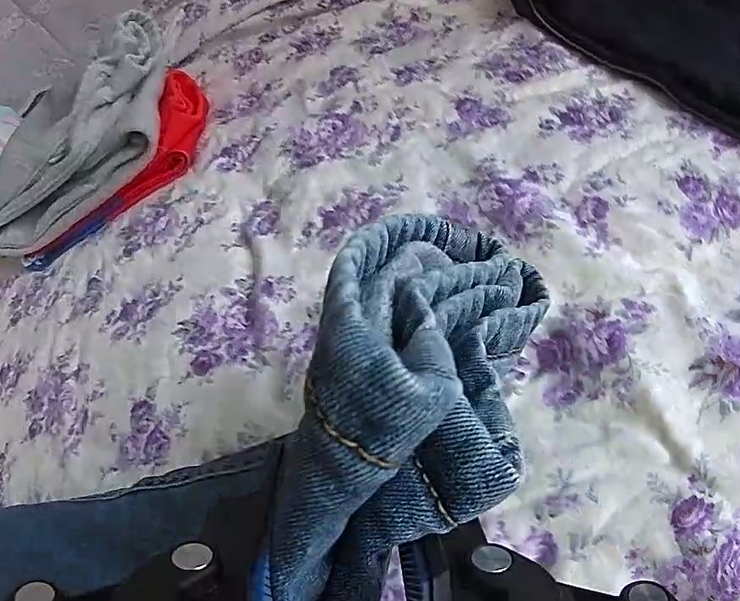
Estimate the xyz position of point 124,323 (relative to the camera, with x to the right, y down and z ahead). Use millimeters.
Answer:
(-164, 14, 324)

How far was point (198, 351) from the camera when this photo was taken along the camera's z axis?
281 mm

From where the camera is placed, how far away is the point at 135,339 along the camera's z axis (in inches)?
12.11

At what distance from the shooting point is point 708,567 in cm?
12.7

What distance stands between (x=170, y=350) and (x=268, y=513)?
0.733ft

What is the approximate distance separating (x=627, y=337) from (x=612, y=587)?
0.318 ft

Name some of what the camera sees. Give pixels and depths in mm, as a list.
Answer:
- floral bedspread [637,276]: 207 mm

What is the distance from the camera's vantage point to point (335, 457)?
0.259 ft

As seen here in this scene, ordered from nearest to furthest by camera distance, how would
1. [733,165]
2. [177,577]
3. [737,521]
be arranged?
[177,577] → [737,521] → [733,165]

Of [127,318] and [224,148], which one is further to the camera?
[224,148]

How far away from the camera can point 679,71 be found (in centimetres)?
26.0

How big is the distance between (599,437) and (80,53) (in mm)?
828

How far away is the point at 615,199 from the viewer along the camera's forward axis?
23.6cm

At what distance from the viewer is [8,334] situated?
40.4 cm

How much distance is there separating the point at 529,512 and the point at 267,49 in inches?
19.75

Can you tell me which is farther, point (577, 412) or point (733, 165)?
point (733, 165)

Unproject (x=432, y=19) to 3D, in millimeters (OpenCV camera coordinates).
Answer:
(62, -267, 444)

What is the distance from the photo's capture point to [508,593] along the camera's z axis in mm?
69
